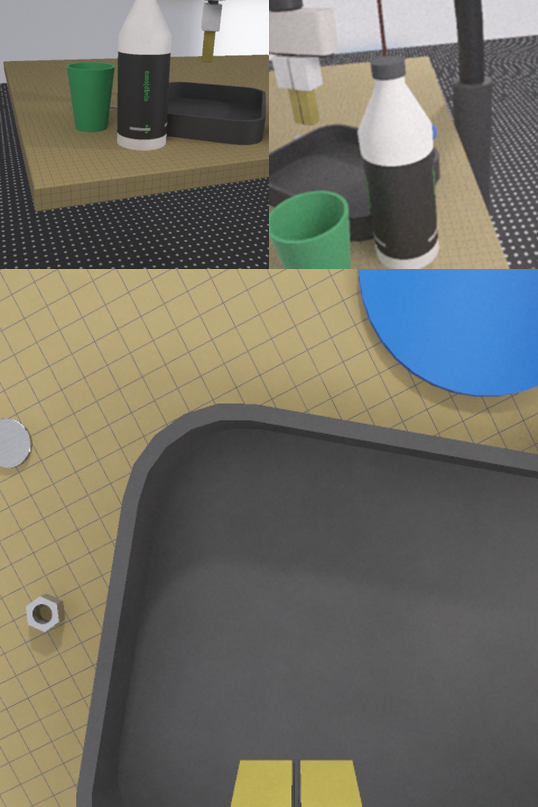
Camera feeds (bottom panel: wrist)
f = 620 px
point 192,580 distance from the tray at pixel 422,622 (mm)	94
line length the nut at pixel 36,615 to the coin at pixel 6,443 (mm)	71
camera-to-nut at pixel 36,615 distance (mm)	257
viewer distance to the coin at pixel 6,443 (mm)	254
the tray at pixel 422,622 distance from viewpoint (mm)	248
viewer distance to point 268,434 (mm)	246
